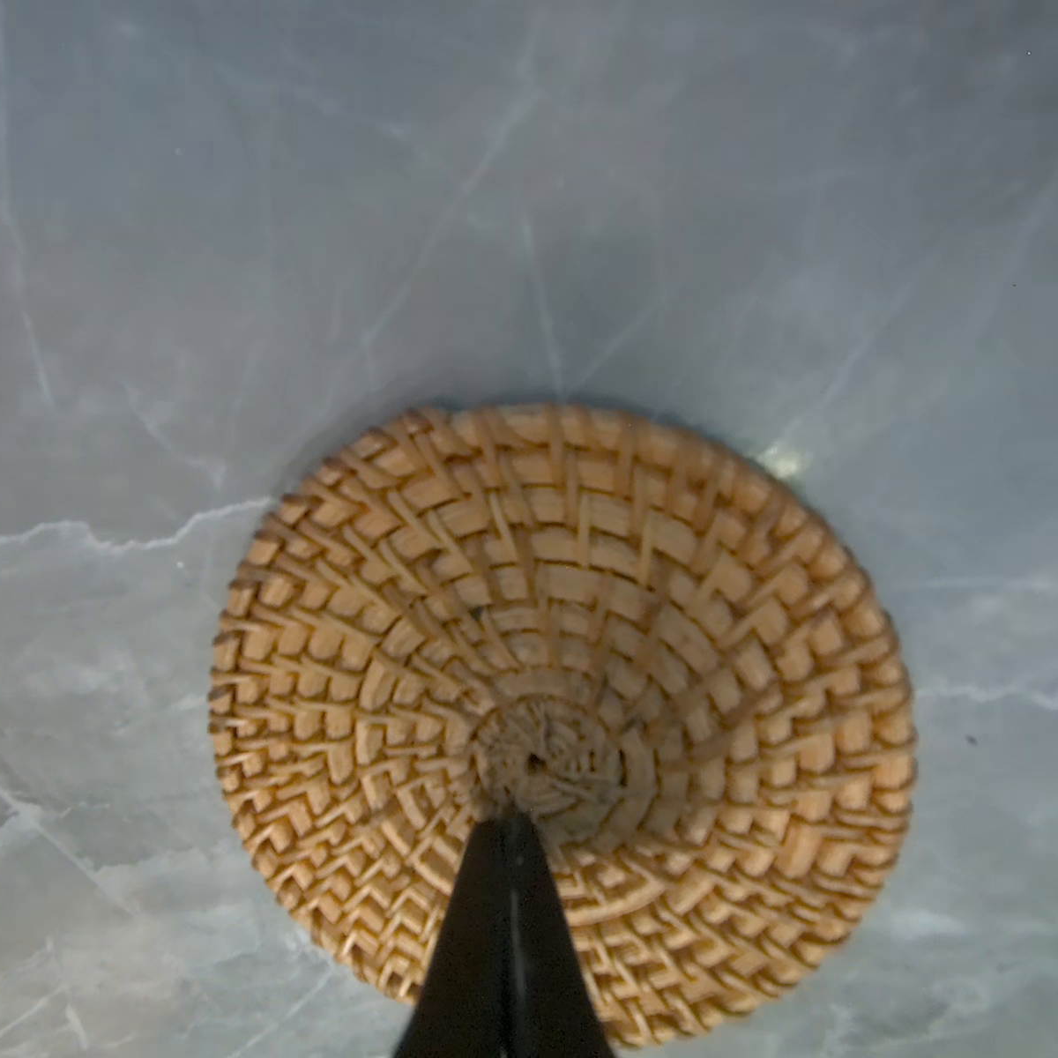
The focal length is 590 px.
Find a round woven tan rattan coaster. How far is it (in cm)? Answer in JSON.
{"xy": [544, 614], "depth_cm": 8.5}
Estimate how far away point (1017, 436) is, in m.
0.076
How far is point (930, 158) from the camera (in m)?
0.069
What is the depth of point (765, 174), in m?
0.071
